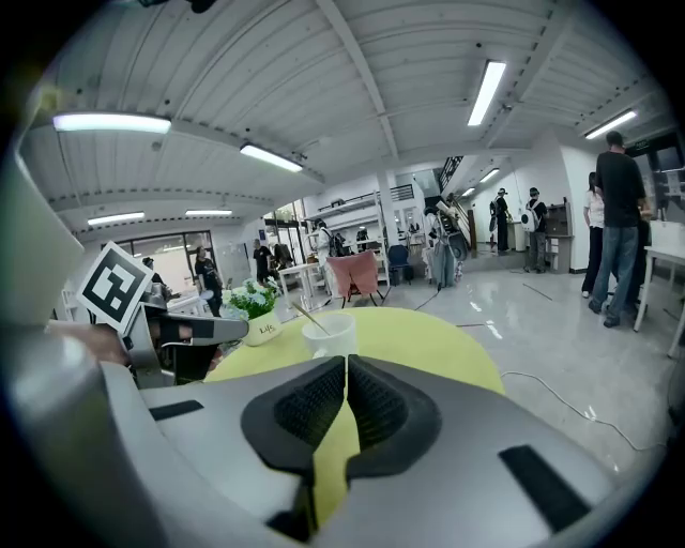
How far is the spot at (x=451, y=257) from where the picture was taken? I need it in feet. 8.2 feet
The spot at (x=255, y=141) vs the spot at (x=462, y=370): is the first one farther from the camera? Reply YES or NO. YES
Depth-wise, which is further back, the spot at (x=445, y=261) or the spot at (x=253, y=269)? the spot at (x=253, y=269)
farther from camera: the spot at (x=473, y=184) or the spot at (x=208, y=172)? the spot at (x=473, y=184)
